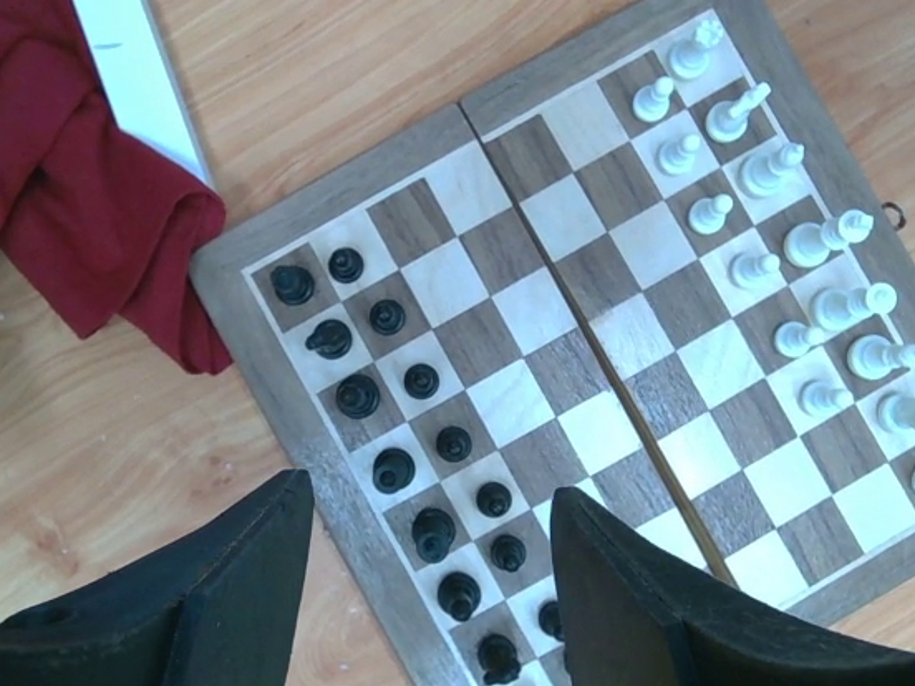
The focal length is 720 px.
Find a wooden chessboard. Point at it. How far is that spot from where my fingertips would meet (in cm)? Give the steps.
Where the fingertips would meet: pixel (428, 494), depth ≈ 14.9 cm
Wooden chessboard: pixel (587, 332), depth ≈ 32.2 cm
Ahead = object depth - fingertip depth = 32.2 - 14.9 = 17.3 cm
Right of the fingertips ≈ 7.0 cm
Down from the fingertips ≈ -5.1 cm
Distance = √(ahead² + right² + down²) = √(17.3² + 7.0² + (-5.1)²) = 19.3 cm
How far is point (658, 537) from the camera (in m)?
0.32
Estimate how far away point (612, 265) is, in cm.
32.0
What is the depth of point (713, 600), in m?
0.09
